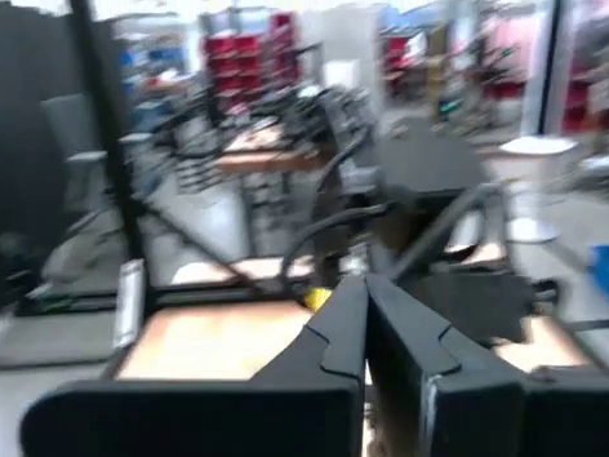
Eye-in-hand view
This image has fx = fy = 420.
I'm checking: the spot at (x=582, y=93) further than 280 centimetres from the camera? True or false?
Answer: True.
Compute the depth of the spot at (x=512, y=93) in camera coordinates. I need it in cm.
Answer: Around 519.0 centimetres.
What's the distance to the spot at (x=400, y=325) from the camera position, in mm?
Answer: Around 76 millimetres.
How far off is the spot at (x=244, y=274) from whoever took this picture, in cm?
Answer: Around 83.5 centimetres.
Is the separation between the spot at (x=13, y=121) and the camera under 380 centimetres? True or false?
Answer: True.
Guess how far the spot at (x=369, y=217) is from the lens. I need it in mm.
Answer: Around 271 millimetres.
